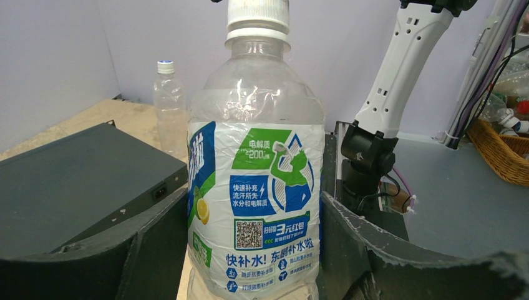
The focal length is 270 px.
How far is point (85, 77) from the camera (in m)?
0.783
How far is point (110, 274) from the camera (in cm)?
6.9
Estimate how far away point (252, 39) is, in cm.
12.1
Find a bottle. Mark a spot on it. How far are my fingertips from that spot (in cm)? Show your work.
Where the fingertips would meet: pixel (254, 195), depth ≈ 14.8 cm
Bottle: pixel (257, 115), depth ≈ 10.5 cm
Forward = object depth - fingertip depth = 10.5 - 14.8 = -4.3 cm
Right of the fingertips ≈ 0.3 cm
Down from the fingertips ≈ -3.8 cm
Distance = sqrt(forward^2 + right^2 + down^2) = sqrt((-4.3)^2 + 0.3^2 + (-3.8)^2) = 5.7 cm
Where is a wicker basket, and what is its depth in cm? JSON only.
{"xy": [502, 149], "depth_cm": 61.5}
